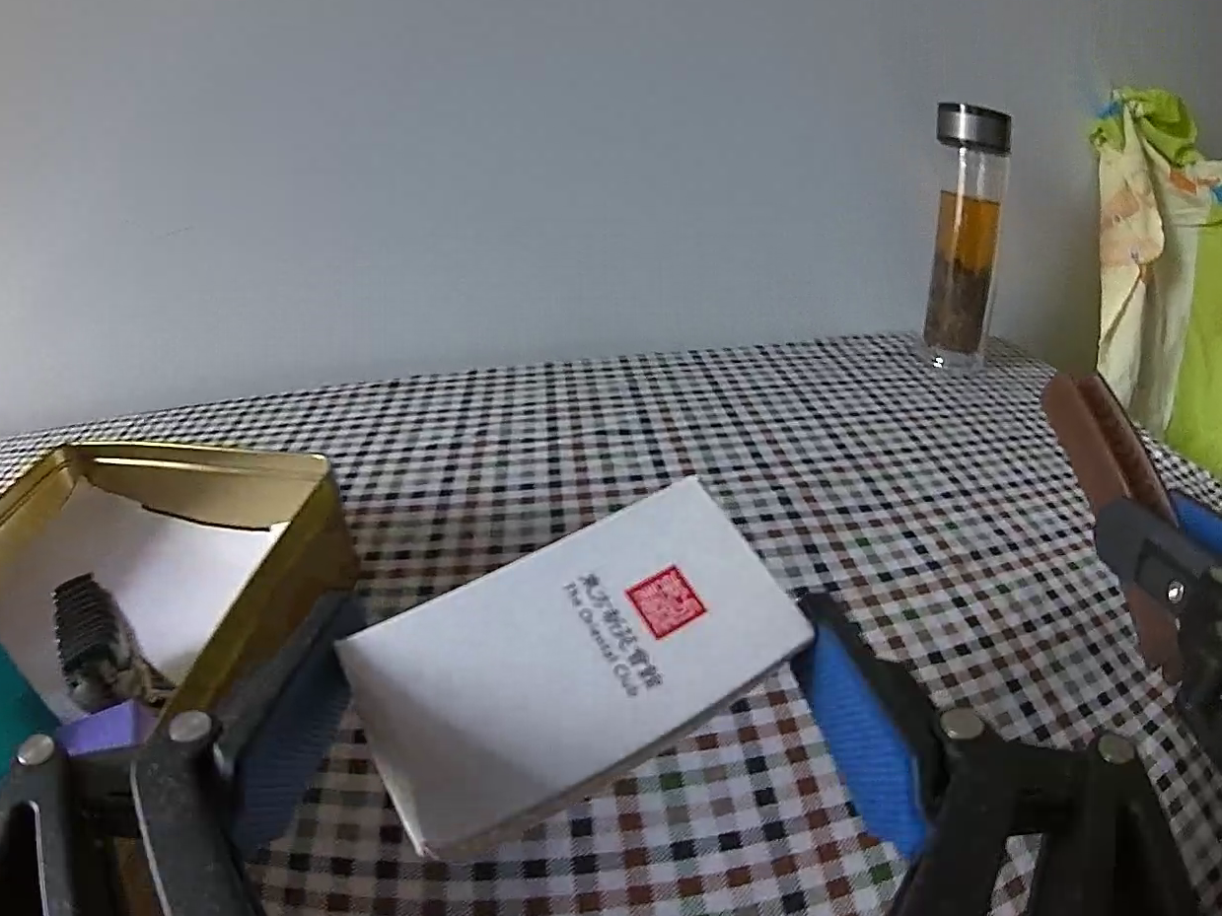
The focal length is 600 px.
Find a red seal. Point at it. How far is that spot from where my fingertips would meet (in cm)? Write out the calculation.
Where the fingertips would meet: pixel (574, 595), depth ≈ 13.1 cm
Red seal: pixel (667, 602), depth ≈ 9.9 cm
Ahead = object depth − fingertip depth = 9.9 − 13.1 = -3.2 cm
Right of the fingertips ≈ 1.6 cm
Down from the fingertips ≈ -0.7 cm
Straight-line distance = √(ahead² + right² + down²) = √((-3.2)² + 1.6² + (-0.7)²) = 3.6 cm
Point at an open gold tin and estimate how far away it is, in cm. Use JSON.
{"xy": [198, 469], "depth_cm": 24.3}
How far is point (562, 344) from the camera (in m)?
0.445
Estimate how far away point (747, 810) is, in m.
0.144
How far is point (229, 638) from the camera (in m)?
0.147
